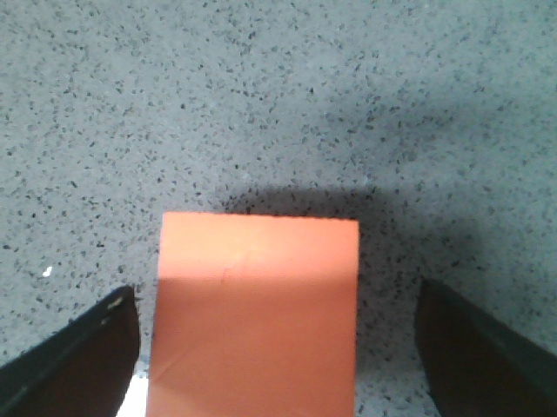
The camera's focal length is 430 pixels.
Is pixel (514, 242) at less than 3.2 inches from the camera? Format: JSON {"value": false}
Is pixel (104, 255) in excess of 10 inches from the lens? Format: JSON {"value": false}
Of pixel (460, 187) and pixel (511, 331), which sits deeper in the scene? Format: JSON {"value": "pixel (460, 187)"}
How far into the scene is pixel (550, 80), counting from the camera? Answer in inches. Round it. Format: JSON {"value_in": 8}
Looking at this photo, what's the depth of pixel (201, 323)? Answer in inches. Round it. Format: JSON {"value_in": 5}
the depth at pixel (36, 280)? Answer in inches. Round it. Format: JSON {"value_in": 7}
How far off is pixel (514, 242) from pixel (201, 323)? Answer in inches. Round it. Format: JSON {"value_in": 6}
